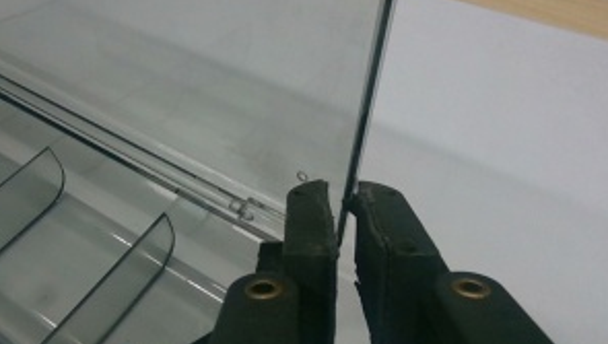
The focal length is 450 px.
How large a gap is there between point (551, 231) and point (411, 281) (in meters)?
0.13

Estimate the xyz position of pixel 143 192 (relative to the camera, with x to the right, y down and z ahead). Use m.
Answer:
(-0.067, 0.009, 0.187)

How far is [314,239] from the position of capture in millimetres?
80

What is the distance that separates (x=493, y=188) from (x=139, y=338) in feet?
0.50

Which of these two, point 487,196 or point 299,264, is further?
point 487,196

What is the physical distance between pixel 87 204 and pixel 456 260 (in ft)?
0.49

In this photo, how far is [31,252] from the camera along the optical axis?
169mm

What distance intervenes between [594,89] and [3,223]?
0.28m

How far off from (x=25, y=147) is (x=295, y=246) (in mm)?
179

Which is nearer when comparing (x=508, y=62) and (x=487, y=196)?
(x=487, y=196)

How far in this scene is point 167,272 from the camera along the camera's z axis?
164 mm

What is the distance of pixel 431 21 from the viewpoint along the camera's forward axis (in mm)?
267

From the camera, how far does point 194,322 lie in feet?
0.50

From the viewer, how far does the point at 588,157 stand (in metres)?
0.20

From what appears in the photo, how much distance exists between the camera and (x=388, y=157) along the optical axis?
0.20m

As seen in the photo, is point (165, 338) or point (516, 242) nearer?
point (165, 338)

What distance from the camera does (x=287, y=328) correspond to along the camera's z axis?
0.203 ft

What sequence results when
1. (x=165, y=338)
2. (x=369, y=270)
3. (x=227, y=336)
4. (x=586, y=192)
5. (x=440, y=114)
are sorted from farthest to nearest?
1. (x=440, y=114)
2. (x=586, y=192)
3. (x=165, y=338)
4. (x=369, y=270)
5. (x=227, y=336)

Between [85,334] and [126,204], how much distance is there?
0.06 meters

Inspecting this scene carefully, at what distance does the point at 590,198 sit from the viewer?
7.37 inches

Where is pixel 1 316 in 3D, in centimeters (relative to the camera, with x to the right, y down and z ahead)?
(-10.6, 5.1, 15.4)

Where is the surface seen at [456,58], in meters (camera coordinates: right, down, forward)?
(0.082, -0.061, 0.245)

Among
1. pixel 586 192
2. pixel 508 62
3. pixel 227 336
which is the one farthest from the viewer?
pixel 508 62
